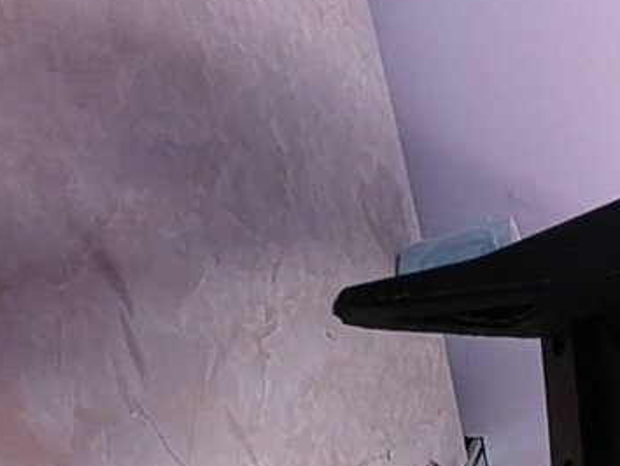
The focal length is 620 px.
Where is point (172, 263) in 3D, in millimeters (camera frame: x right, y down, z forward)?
(-61, 13, 270)

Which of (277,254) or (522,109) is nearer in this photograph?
(277,254)

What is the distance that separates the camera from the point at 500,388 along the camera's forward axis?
721 mm

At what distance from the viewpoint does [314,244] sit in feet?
1.358

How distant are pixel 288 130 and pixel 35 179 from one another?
23.0cm

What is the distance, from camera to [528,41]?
0.706 meters

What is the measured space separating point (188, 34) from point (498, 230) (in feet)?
1.036

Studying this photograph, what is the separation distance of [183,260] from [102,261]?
5.4 centimetres

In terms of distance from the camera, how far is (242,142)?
1.165ft

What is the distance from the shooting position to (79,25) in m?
0.243

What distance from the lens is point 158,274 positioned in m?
0.260

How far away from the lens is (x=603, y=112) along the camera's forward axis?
2.195 ft

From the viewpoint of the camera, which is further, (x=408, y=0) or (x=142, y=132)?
(x=408, y=0)

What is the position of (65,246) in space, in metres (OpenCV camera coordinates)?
(-0.089, 0.004, 0.214)

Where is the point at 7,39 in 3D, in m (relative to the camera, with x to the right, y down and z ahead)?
(-0.113, -0.072, 0.204)

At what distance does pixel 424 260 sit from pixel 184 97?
1.001 feet

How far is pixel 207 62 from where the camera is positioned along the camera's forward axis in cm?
33.8

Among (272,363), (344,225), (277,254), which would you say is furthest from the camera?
(344,225)

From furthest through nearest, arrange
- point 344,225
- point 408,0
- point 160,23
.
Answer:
point 408,0 → point 344,225 → point 160,23

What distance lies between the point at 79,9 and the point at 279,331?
0.651ft

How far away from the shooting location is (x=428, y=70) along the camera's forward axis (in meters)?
0.756

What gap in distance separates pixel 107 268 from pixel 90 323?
0.080ft

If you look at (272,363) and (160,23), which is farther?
(272,363)
